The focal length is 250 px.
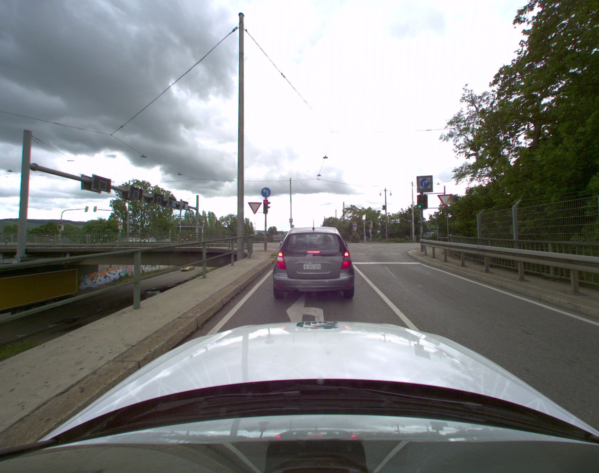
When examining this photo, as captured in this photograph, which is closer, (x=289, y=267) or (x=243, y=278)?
(x=289, y=267)

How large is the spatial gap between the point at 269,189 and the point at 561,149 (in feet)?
44.0

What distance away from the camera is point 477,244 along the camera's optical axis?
9537mm

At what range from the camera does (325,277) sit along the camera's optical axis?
5112 millimetres

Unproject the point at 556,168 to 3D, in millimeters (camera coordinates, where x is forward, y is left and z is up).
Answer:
(8483, -9309, 2421)

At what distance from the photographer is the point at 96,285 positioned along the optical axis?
41.5 metres

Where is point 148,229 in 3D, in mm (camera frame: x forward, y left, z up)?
(76092, 43561, 2176)

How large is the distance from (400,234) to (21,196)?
56.2m

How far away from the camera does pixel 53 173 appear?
19.4 metres

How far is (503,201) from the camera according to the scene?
1207 centimetres

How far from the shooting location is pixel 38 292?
27.2m

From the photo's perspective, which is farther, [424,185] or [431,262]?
[424,185]

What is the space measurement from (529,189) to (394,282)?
7528 millimetres

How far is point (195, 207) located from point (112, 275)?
747 inches

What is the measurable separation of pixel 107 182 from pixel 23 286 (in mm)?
13167

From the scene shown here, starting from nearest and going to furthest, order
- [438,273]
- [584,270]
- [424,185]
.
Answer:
[584,270] < [438,273] < [424,185]

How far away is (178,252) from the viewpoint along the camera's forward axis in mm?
18346

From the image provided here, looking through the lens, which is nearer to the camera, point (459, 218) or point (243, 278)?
point (243, 278)

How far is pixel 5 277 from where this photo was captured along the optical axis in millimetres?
25287

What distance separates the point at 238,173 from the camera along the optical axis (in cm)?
1190

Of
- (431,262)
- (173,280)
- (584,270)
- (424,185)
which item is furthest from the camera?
(173,280)

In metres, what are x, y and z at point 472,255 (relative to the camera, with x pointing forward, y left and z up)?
(9.98, -7.14, -0.78)

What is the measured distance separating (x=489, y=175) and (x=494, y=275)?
31.3 ft
